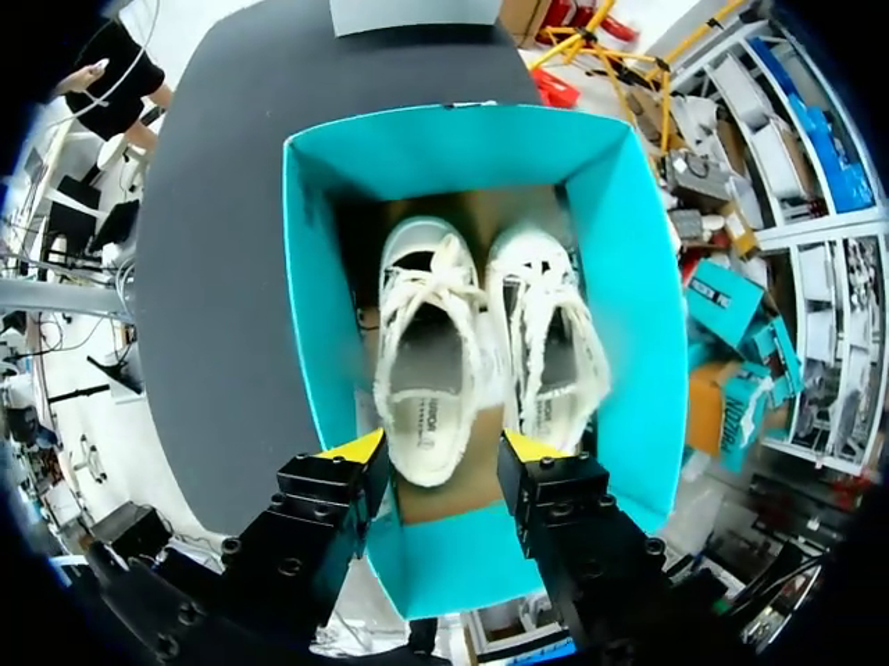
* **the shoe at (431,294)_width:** 3.1 inches
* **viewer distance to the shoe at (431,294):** 9.2 inches
